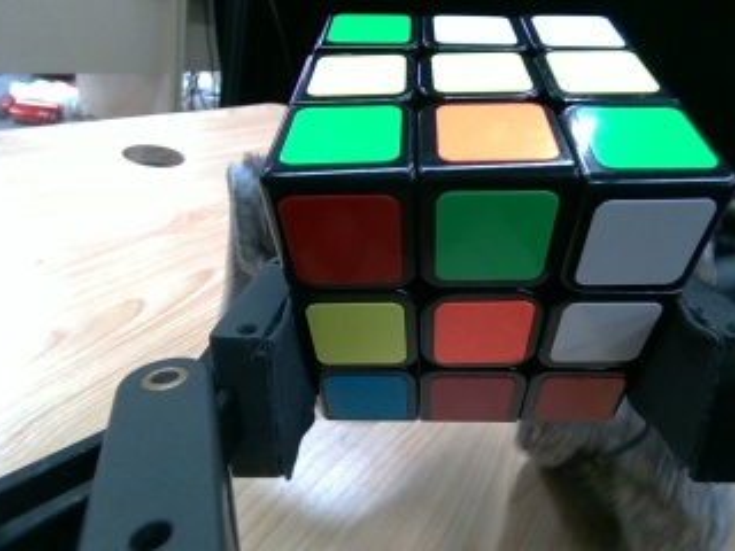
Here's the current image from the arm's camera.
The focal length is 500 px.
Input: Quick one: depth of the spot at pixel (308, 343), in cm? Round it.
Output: 9
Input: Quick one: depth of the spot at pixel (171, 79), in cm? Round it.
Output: 182
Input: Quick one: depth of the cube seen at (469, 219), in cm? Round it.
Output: 7
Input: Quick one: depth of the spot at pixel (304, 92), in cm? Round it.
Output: 8
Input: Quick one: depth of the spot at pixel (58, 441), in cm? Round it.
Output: 21
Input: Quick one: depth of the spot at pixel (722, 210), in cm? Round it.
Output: 6
